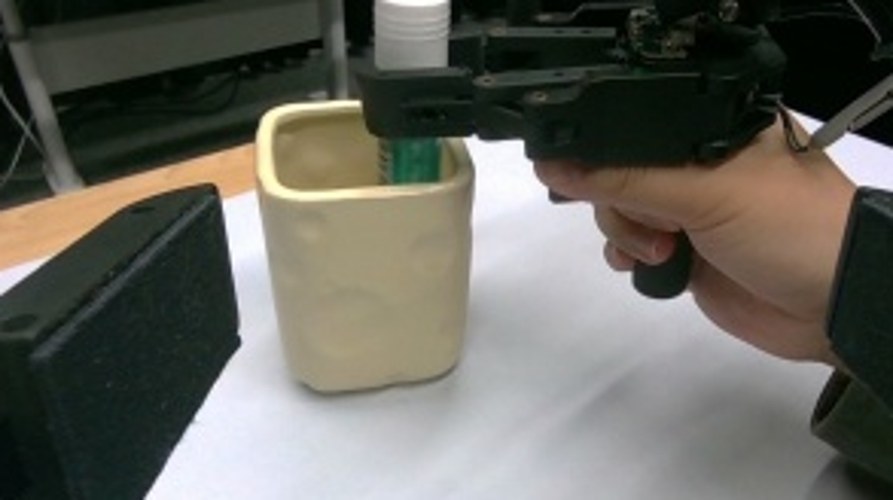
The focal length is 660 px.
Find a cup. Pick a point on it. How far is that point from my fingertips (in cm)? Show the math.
Where the fingertips would meet: pixel (514, 215), depth ≈ 10.8 cm
Cup: pixel (364, 239), depth ≈ 24.9 cm
Ahead = object depth − fingertip depth = 24.9 − 10.8 = 14.1 cm
Right of the fingertips ≈ -5.0 cm
Down from the fingertips ≈ 0.3 cm
Distance = √(ahead² + right² + down²) = √(14.1² + (-5.0)² + 0.3²) = 15.0 cm
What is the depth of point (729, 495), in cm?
26.7
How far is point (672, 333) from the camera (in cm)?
34.6
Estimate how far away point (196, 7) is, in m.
1.68
